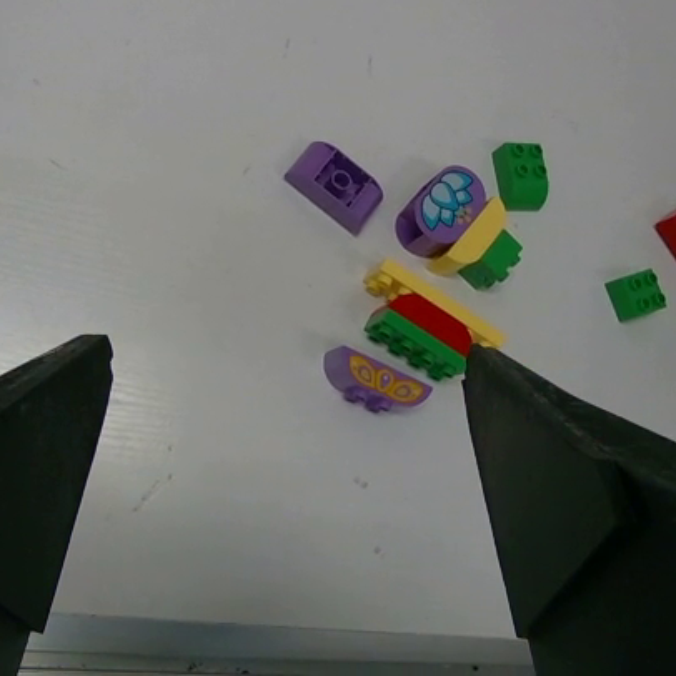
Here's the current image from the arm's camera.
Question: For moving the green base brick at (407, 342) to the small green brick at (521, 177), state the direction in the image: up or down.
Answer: up

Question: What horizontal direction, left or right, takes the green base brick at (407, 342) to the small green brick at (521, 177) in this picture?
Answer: right

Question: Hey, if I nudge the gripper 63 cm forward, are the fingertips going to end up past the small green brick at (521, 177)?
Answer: yep

